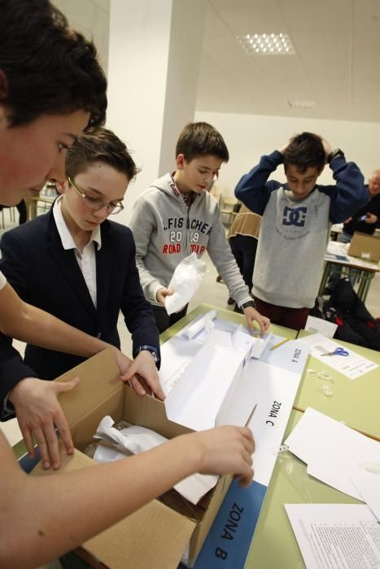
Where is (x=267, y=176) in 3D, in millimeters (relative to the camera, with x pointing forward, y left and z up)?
(1587, -390, 543)

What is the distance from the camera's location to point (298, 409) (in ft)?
2.94

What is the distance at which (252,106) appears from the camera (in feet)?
22.5

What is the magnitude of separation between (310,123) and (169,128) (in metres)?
6.24

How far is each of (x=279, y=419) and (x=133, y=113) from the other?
2599mm

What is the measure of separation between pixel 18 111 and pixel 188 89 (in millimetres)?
2811

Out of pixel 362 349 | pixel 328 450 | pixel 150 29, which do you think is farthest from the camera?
pixel 150 29

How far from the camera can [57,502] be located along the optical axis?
0.33 meters

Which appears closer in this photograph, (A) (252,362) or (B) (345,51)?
(A) (252,362)

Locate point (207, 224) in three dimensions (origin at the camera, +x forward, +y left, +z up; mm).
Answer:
(1479, -80, 281)

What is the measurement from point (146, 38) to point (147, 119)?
56 cm

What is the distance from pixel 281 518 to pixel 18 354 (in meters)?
0.64

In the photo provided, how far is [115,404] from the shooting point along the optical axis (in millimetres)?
699

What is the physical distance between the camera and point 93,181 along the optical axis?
0.85 m

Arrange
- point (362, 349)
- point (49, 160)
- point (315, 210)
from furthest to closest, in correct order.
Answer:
point (315, 210) → point (362, 349) → point (49, 160)

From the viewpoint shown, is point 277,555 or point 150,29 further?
point 150,29

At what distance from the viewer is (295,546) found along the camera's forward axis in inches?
22.0

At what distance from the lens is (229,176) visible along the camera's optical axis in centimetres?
868

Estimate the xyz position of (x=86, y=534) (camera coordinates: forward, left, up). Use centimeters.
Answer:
(33, 11, -27)

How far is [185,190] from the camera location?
142cm

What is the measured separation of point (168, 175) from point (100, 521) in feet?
4.36

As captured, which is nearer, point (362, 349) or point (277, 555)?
point (277, 555)

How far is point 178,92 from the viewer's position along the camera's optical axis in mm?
2625
